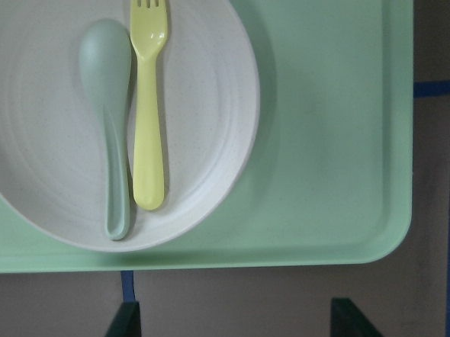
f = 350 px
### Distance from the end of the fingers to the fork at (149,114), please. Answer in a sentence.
The distance from the fingertips to the fork at (149,114) is 5.7 in.

